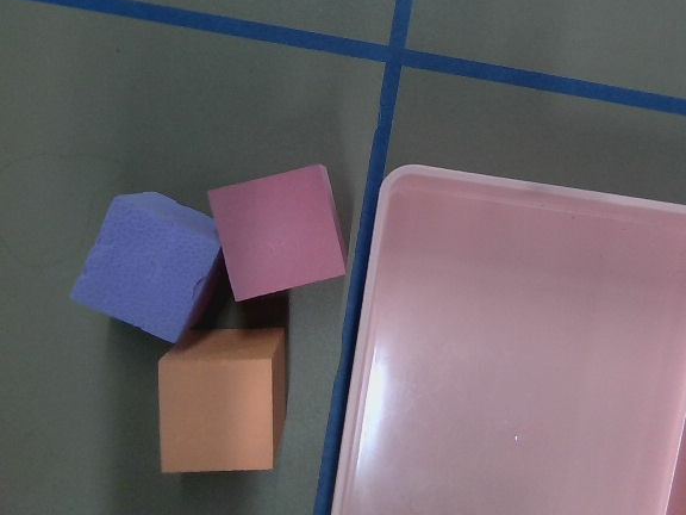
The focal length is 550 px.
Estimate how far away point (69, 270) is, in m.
0.34
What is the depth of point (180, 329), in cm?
29.0
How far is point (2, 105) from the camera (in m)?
0.33
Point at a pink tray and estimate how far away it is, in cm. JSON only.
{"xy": [560, 353], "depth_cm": 36.2}
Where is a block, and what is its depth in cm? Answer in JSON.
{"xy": [223, 374], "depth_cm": 29.5}
